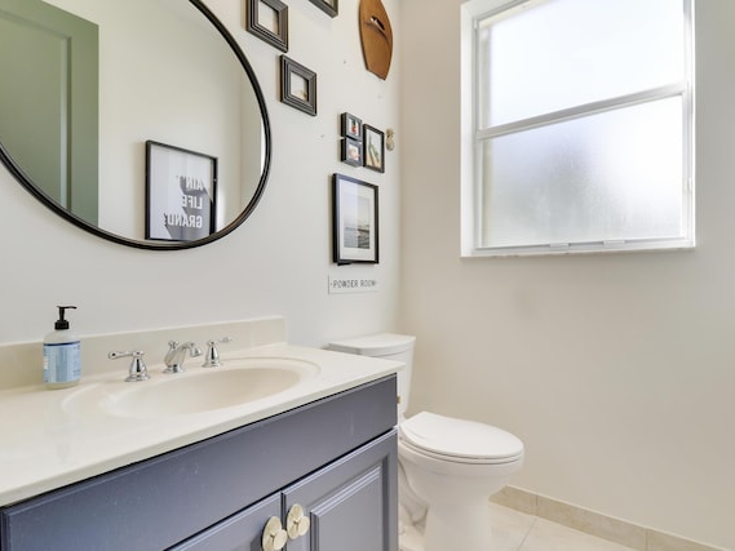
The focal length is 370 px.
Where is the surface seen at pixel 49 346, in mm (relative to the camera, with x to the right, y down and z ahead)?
(-652, 146, 760)

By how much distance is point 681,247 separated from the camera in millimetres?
1355

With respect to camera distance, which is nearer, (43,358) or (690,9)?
(43,358)

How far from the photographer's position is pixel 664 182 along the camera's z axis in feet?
4.80

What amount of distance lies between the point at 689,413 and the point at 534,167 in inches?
45.3

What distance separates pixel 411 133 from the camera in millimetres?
1998

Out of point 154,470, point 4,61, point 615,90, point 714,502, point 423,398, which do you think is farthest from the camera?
point 423,398

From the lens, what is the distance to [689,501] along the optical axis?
1.36 metres

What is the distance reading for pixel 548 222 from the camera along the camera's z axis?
1722mm

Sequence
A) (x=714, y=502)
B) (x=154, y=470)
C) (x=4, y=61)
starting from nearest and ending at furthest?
(x=154, y=470)
(x=4, y=61)
(x=714, y=502)

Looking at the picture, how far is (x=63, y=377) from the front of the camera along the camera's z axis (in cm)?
78

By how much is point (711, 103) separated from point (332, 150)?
1.37m

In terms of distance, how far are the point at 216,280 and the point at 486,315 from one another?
3.97 ft

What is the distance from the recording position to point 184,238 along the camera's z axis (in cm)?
107

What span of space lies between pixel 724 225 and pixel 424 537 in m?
1.55

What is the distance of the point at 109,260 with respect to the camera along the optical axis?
36.7 inches

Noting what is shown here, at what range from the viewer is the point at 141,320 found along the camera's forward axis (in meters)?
0.98

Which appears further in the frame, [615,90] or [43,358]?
[615,90]

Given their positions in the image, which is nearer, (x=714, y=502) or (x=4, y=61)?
(x=4, y=61)

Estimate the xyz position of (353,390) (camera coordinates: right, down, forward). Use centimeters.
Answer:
(-3, 27, 87)

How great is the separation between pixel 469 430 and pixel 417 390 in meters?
0.58

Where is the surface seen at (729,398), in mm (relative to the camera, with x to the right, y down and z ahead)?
(1235, 419, 1287)

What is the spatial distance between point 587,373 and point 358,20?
1836 mm
